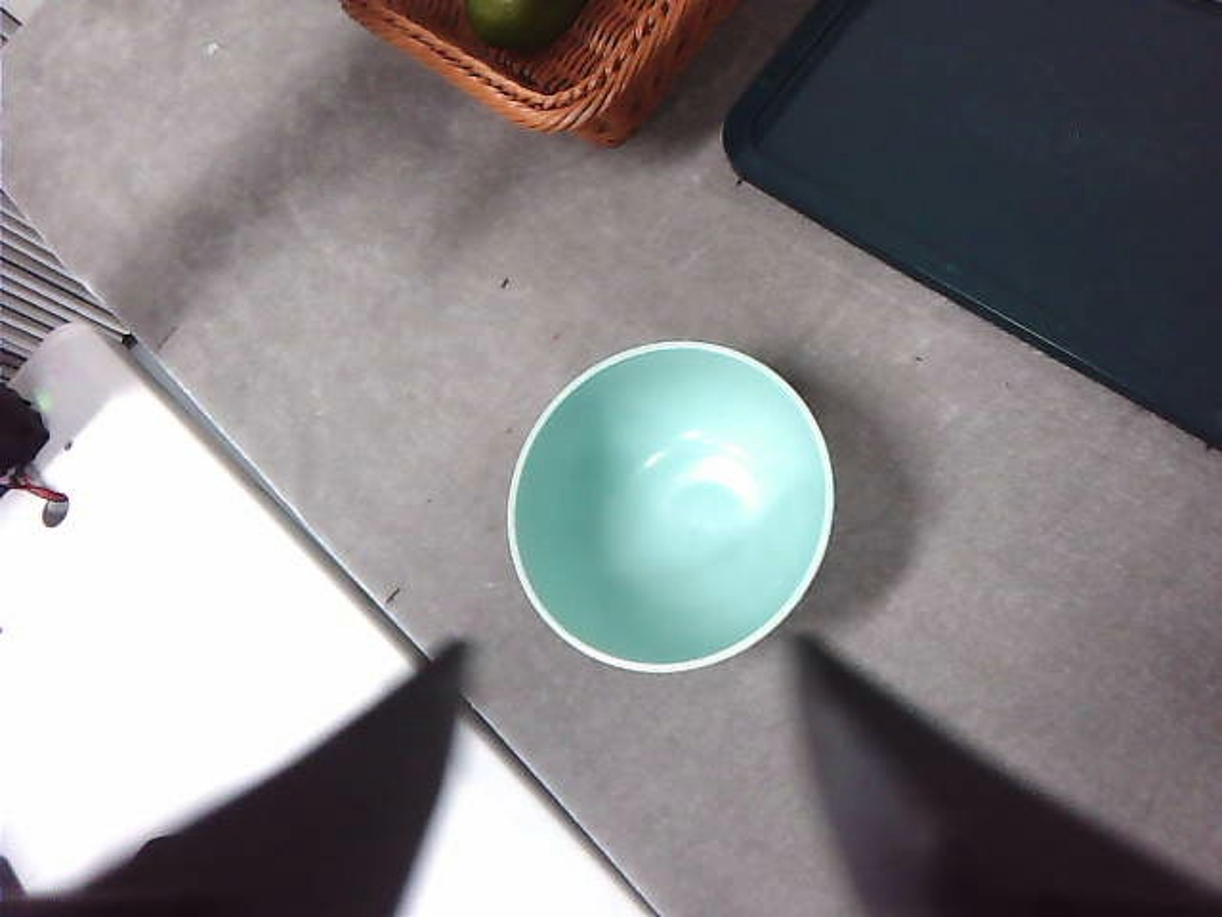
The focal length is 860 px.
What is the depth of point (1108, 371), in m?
0.313
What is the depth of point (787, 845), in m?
0.308
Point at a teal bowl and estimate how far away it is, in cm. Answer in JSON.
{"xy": [669, 505], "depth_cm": 35.6}
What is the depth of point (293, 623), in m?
0.402
